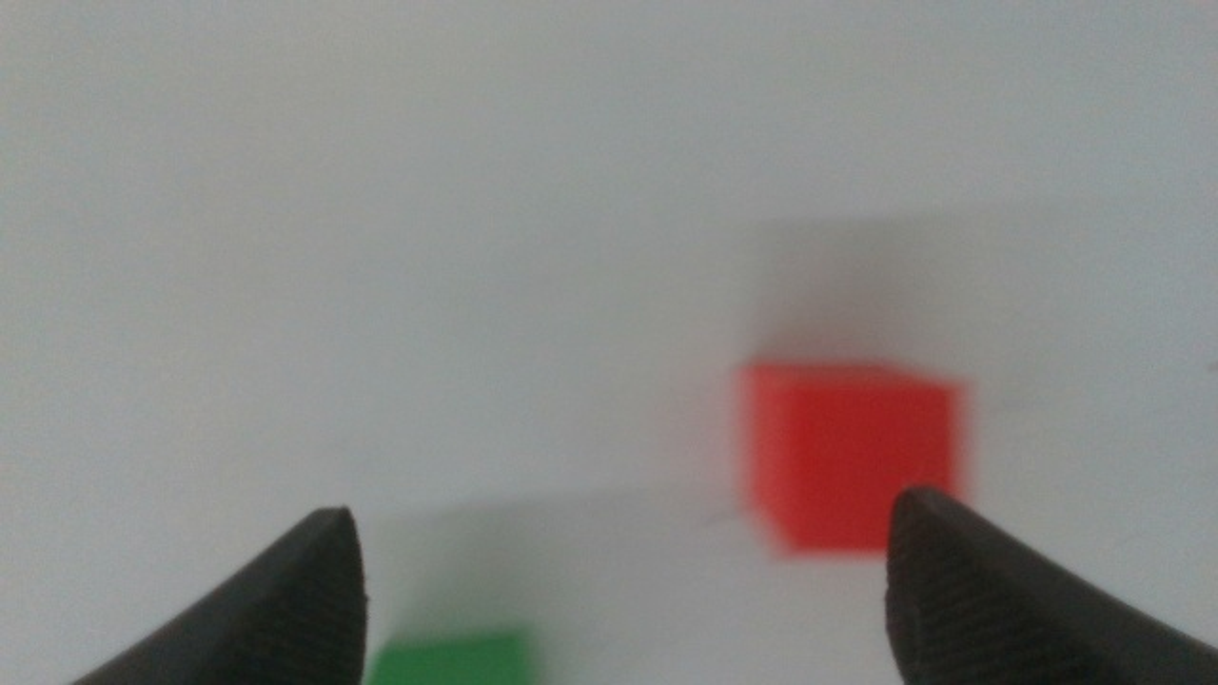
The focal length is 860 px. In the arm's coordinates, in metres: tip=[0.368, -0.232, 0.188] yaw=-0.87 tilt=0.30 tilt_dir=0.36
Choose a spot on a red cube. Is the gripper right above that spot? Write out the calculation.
Red cube: at (851, 421)
Spot straight below the gripper: (574, 403)
Offset right in the image: about 0.062 m
Offset up in the image: about 0.004 m
Image right, in the arm's axes = (cos(yaw), sin(yaw)) = (cos(-0.87), sin(-0.87)) = (0.645, -0.764)
Image up, in the arm's axes = (-sin(yaw), cos(yaw)) = (0.764, 0.645)
Move = offset right * image right + offset up * image up = 0.062 * (0.645, -0.764) + 0.004 * (0.764, 0.645) = (0.043, -0.045) m
New position = tip + move = (0.368, -0.232) + (0.043, -0.045) = (0.411, -0.277) m
Length of the move = sqrt(0.043^2 + (-0.045)^2) = 0.062 m
Lined up (within 0.02 m)? 0.062 >= 0.02, so no
